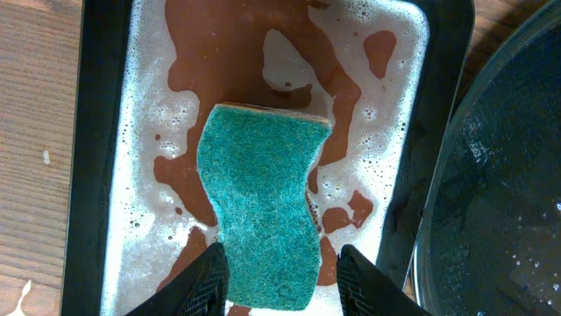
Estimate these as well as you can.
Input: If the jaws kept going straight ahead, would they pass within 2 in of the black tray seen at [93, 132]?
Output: Nope.
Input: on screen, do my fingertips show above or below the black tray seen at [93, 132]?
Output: Below.
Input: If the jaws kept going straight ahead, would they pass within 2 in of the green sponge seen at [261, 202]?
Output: Yep.
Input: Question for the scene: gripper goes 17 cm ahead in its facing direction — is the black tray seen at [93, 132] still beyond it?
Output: Nope.
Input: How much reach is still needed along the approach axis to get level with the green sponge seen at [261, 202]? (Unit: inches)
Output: 2.4 in.
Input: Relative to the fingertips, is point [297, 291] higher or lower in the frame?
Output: Lower.
